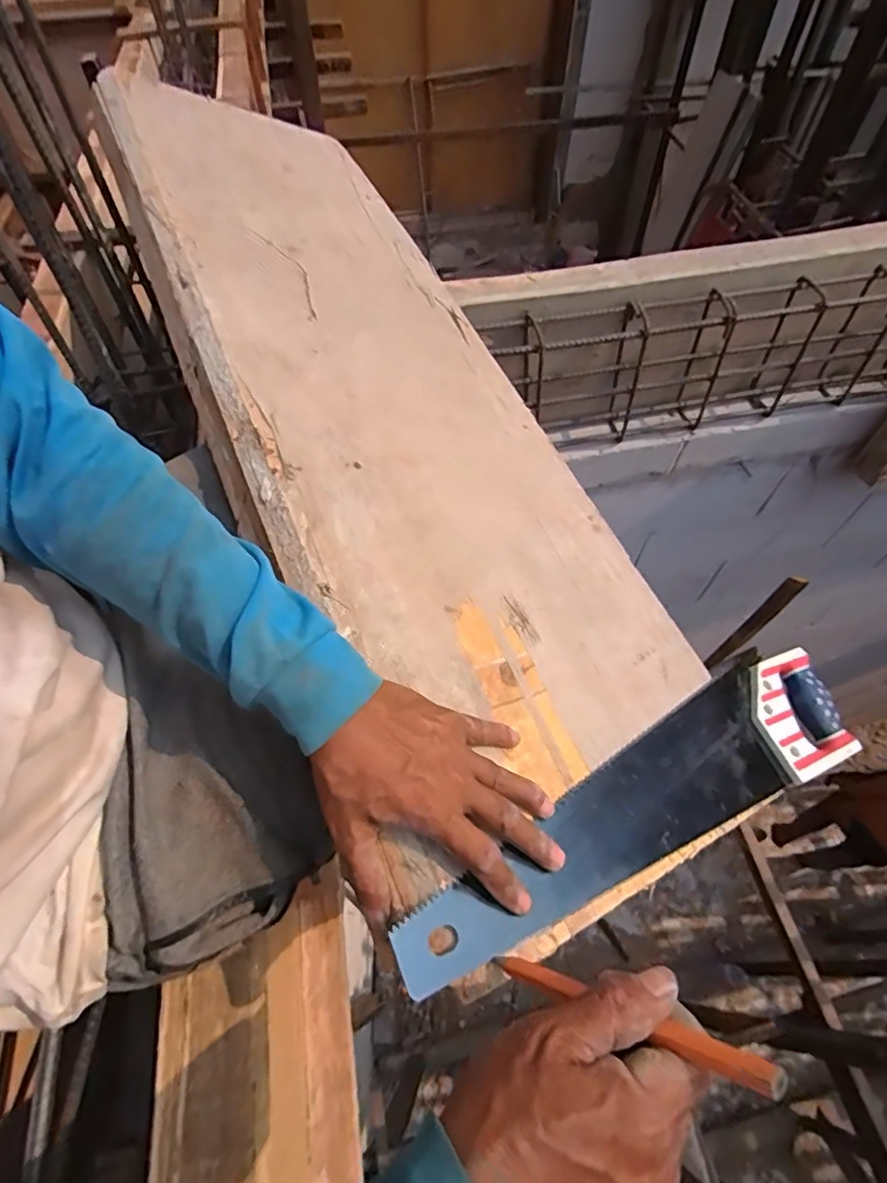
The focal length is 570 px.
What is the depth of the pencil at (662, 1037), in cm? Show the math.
Edge pixels: (497, 960), (785, 1087)
True size across the view ≈ 14.4 cm
Apparent size = √((785 - 497)² + (1087 - 960)²) = 315 px
Distance = focal length · true size / apparent size = 570 · 14.4 / 315 = 26.1 cm
